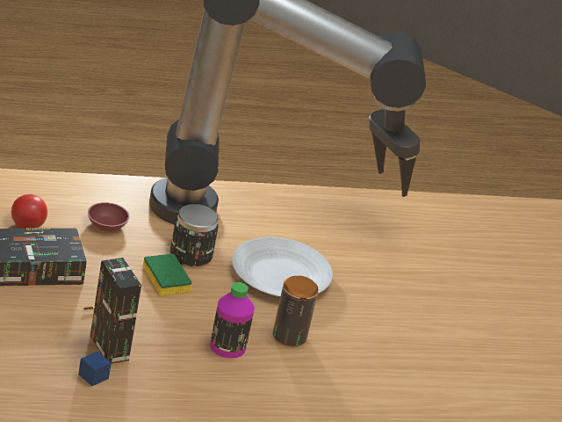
Prompt: How far off is the bowl near x=108, y=215 from whoever took this picture?
Response: 358 cm

Prompt: Depth reading at pixel x=432, y=18?
Response: 630 cm

Prompt: the depth at the jar near x=194, y=235?
Response: 345 cm

Prompt: How far is pixel x=376, y=83 from me, looking through this camera?
Response: 342 cm

